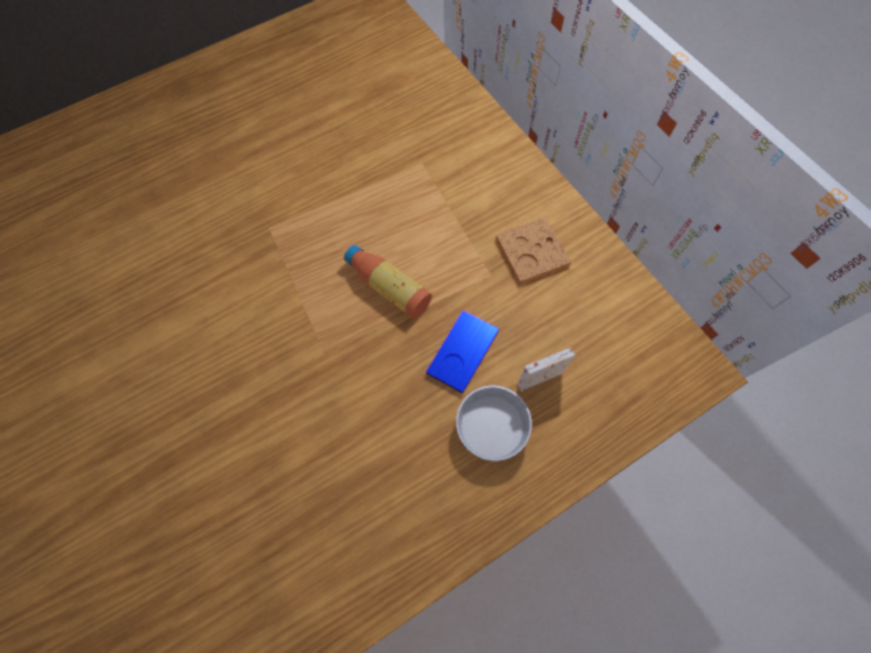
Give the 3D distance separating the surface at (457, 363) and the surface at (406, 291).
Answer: 12.5 centimetres
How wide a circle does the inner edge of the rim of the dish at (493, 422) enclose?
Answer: 9.3 centimetres
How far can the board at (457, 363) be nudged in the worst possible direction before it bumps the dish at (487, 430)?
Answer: 1.5 centimetres
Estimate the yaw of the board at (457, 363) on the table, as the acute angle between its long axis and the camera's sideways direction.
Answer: 60°
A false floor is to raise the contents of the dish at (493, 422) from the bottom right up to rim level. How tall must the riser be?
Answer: 2.9 centimetres
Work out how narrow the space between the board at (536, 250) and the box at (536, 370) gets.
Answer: 13.7 centimetres
